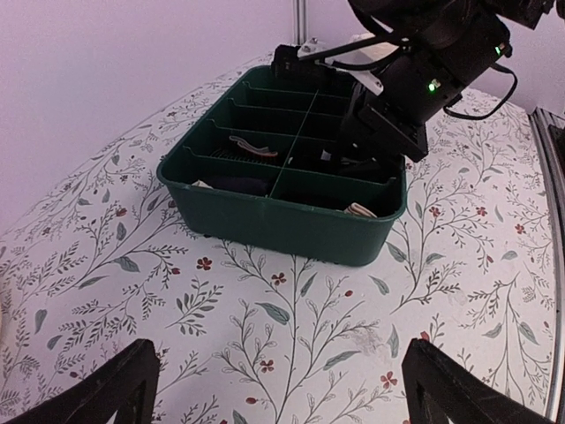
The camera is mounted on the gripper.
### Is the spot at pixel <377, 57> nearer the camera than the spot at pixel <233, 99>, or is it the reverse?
the spot at pixel <377, 57>

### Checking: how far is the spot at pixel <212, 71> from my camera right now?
approx. 63.0 centimeters

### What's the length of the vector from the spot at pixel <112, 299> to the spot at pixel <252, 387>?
approx. 17.0 centimeters

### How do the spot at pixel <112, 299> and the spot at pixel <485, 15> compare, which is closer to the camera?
the spot at pixel <485, 15>

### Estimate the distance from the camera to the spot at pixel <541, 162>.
approx. 40.7 centimeters

